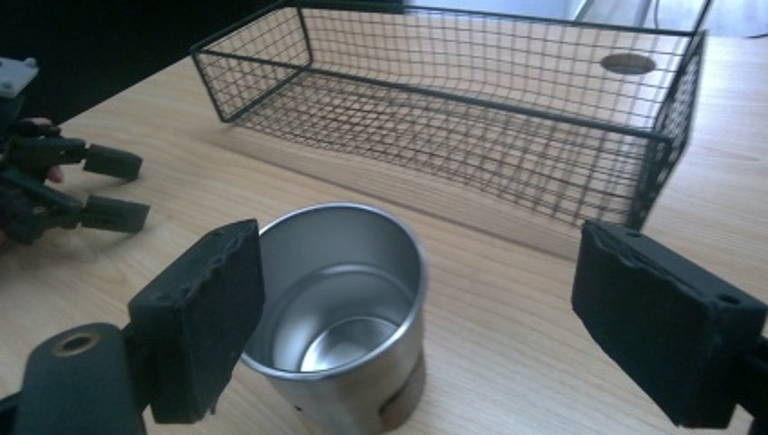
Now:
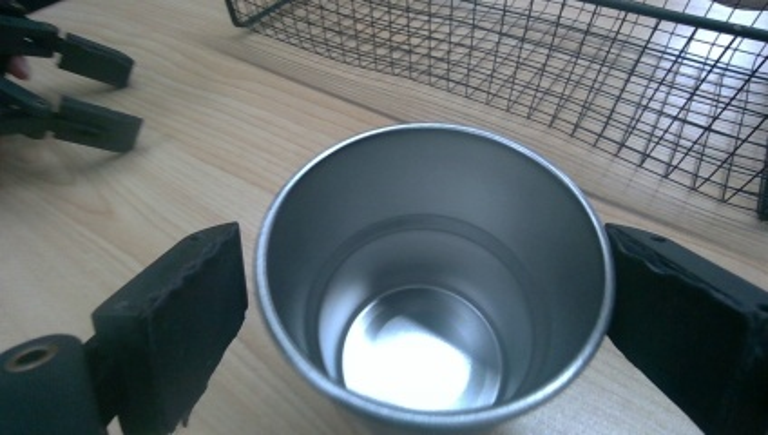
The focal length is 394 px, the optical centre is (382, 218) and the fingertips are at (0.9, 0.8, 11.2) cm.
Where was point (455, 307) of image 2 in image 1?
[384, 330]
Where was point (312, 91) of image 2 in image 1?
[283, 171]
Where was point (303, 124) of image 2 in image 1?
[275, 198]
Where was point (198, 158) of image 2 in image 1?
[193, 232]
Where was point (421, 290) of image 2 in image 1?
[359, 321]
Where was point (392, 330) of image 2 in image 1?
[338, 352]
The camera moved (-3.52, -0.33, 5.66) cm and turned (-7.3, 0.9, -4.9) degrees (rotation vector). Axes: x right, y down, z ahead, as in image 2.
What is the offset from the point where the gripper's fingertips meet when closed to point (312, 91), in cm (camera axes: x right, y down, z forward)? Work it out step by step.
Match in image 1: (283, 171)
Lens distortion: small
Corrected for the turn = (283, 171) rotated by (7.3, -0.9, 4.9) degrees = (281, 110)
Disparity in x = 281 - 312 = -31 px
Pixels from centre = 281 - 382 = -101 px
Depth = (focal length * move right - pixels from centre * move ahead) / disparity = (394 * (-3.52) - (-101) * 5.66) / (-31) = (-1386.88 - (-571.66)) / (-31) = -815.22 / (-31) = 26.3 cm
Right of the camera = (x - centre x) * depth / focal length = (312 - 382) * 26.3 / 394 = -4.7 cm
Down from the camera = (y - centre y) * depth / focal length = (91 - 218) * 26.3 / 394 = -8.5 cm
From the fingertips = (right, down, depth) - fingertips = (-4.7, -8.5, 26.3) - (0.9, 0.8, 11.2) = (-5.6, -9.3, 15.1) cm
Between the fingers? no
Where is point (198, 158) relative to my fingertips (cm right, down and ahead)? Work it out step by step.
Match in image 1: (193, 232)
Lens distortion: small
Corrected for the turn = (193, 232) rotated by (7.3, -0.9, 4.9) degrees = (186, 165)
Disparity in x = 186 - 198 = -12 px
Pixels from centre = 186 - 382 = -196 px
Depth = (focal length * move right - pixels from centre * move ahead) / disparity = (394 * (-3.52) - (-196) * 5.66) / (-12) = (-1386.88 - (-1109.36)) / (-12) = -277.52 / (-12) = 23.1 cm
Right of the camera = (x - centre x) * depth / focal length = (198 - 382) * 23.1 / 394 = -10.8 cm
Down from the camera = (y - centre y) * depth / focal length = (158 - 218) * 23.1 / 394 = -3.5 cm
From the fingertips = (right, down, depth) - fingertips = (-10.8, -3.5, 23.1) - (0.9, 0.8, 11.2) = (-11.7, -4.3, 11.9) cm
Between the fingers? no
